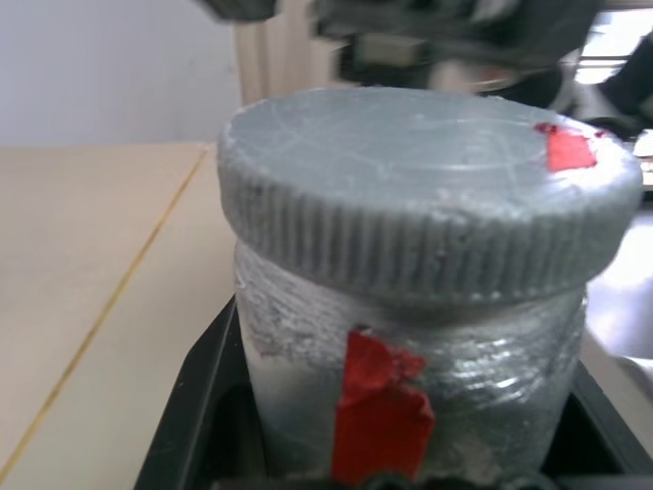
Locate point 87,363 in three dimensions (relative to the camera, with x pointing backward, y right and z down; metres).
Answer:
(-0.277, -0.169, 0.082)

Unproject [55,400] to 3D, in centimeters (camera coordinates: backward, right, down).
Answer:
(-25.3, -17.5, 9.9)

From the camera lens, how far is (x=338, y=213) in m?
0.053

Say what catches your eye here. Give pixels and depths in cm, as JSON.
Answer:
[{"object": "jar", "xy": [408, 403], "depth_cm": 6.0}]

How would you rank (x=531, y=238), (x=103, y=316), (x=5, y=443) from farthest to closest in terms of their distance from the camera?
1. (x=103, y=316)
2. (x=5, y=443)
3. (x=531, y=238)

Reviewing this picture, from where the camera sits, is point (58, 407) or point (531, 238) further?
point (58, 407)

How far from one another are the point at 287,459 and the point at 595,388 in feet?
0.167

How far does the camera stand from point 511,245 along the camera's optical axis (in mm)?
53

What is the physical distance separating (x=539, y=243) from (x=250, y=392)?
1.88 inches

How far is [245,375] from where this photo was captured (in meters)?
0.063

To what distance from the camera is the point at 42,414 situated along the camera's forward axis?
0.802ft

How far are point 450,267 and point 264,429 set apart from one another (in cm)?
3.8

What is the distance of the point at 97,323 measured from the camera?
1.022ft

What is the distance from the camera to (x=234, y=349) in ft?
0.217

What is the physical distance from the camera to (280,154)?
0.062 metres

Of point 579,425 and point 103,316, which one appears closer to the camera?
point 579,425

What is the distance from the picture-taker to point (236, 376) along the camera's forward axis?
62 millimetres

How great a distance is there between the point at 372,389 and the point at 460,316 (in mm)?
17
